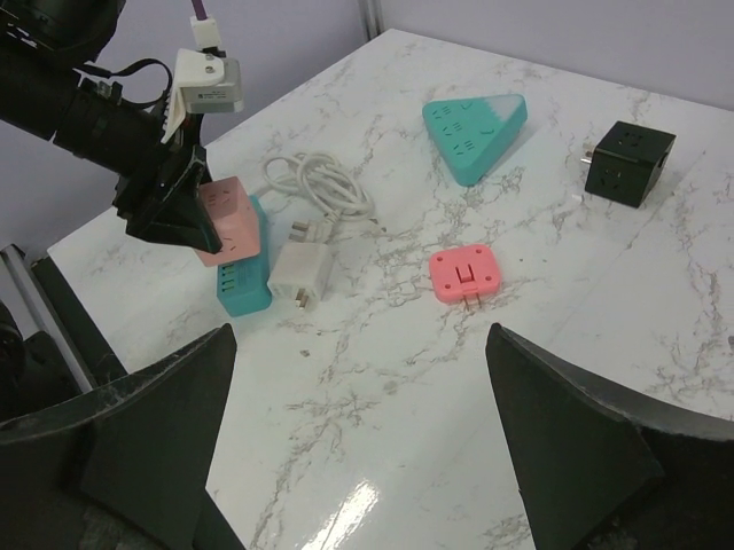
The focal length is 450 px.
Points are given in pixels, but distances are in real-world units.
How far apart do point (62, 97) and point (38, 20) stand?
1.86 inches

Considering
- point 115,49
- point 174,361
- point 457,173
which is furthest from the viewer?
point 115,49

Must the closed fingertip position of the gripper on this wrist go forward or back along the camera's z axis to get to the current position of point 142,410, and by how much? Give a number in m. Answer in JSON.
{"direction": "back", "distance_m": 0.059}

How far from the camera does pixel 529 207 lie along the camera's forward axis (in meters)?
0.501

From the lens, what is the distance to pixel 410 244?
1.636 feet

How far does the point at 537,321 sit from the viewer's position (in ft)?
1.349

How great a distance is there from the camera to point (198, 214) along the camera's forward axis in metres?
0.389

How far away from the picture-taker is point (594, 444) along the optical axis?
0.079 metres

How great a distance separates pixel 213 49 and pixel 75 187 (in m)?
0.456

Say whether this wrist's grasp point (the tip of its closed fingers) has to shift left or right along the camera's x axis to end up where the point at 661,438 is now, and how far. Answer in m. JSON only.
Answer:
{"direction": "right", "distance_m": 0.043}

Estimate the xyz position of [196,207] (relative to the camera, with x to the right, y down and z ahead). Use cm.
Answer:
(-14.4, -5.8, 38.2)

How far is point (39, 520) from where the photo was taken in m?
0.063

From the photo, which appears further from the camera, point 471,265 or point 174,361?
point 471,265

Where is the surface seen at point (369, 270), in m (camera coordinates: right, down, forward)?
(0.005, -0.005, 0.485)

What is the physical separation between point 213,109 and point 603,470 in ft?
1.116

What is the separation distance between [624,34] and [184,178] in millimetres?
579

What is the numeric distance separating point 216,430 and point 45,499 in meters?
0.070

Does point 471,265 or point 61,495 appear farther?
point 471,265

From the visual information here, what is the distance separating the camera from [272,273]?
0.468 m

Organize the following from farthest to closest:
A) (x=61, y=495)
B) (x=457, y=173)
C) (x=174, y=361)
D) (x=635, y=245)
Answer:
(x=457, y=173) → (x=635, y=245) → (x=174, y=361) → (x=61, y=495)

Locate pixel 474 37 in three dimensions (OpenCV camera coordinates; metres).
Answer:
(0.182, -0.398, 0.742)

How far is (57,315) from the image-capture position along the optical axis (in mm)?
537

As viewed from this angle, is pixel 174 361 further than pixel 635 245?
No

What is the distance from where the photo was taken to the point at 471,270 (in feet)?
1.448

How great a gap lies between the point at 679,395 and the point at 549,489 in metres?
0.326

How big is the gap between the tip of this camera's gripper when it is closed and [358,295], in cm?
31.9

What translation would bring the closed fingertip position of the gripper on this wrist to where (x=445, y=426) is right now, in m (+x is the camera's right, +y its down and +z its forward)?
(0.068, 0.103, 0.218)
